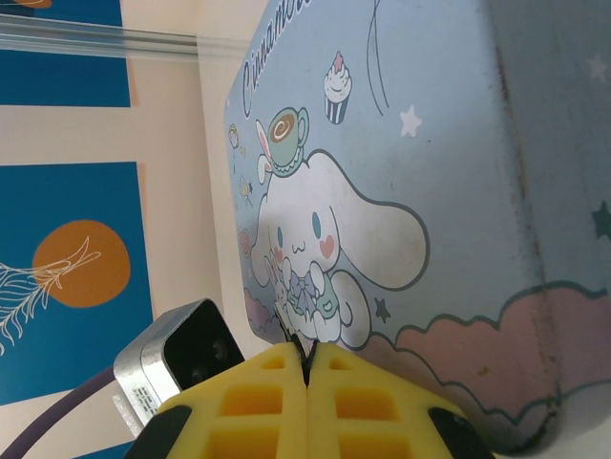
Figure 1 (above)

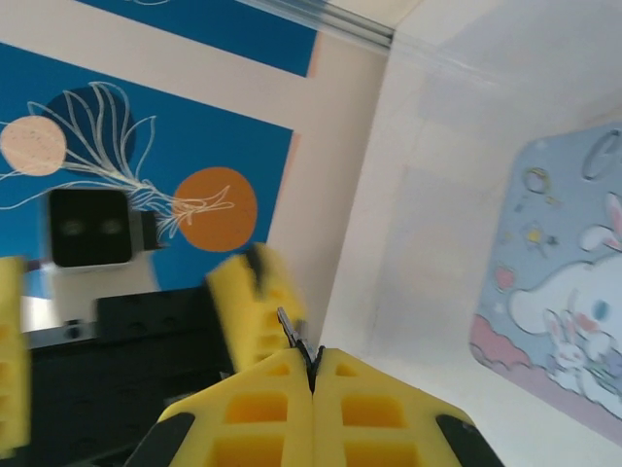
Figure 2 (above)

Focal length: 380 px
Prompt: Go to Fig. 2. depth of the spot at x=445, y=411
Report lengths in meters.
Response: 0.064

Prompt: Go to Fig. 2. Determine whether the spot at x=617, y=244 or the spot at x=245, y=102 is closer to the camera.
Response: spot at x=617, y=244

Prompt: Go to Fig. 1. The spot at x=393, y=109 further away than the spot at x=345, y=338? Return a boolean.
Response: false

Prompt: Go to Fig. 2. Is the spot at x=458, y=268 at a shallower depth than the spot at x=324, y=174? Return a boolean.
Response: true

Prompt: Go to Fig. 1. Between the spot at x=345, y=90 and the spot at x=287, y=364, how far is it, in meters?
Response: 0.066

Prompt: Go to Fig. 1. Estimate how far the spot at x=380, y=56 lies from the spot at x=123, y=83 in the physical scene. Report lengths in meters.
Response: 0.790

